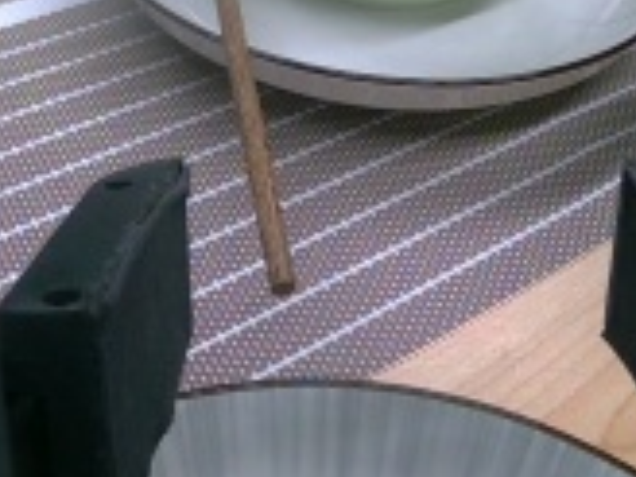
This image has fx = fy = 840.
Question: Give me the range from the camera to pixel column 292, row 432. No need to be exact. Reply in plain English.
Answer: The estimated depth of pixel column 292, row 432 from the camera is 14 centimetres.

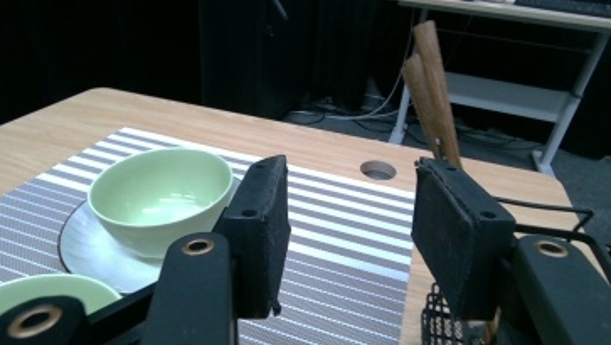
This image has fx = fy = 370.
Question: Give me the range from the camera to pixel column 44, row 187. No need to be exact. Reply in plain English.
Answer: The estimated depth of pixel column 44, row 187 from the camera is 44 centimetres.

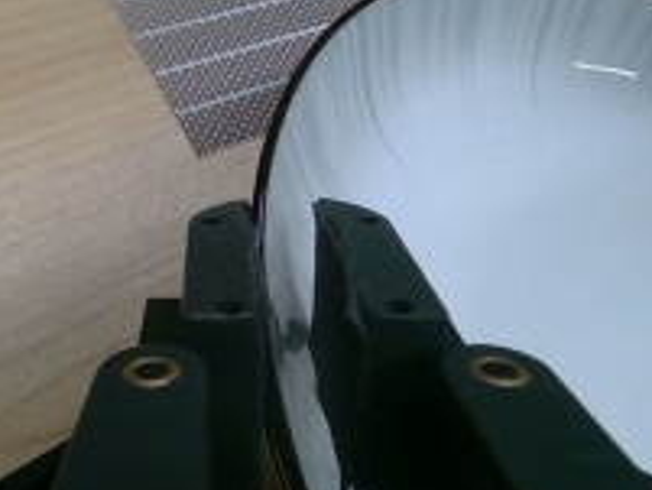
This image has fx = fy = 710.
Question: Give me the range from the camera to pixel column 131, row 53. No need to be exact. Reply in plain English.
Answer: The estimated depth of pixel column 131, row 53 from the camera is 17 centimetres.

